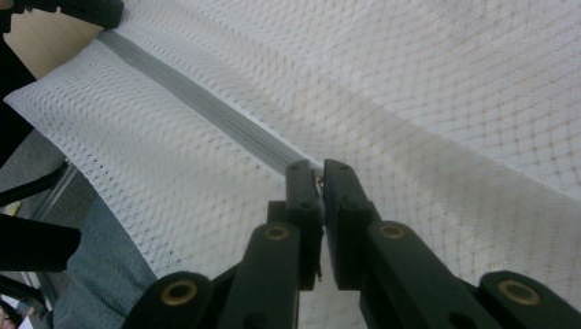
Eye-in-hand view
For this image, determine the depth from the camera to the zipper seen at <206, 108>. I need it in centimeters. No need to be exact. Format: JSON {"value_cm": 19}
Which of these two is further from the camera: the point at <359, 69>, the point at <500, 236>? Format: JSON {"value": "point at <359, 69>"}
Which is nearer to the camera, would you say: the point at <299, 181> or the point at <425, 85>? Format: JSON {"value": "point at <299, 181>"}
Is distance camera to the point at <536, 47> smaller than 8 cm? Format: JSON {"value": false}
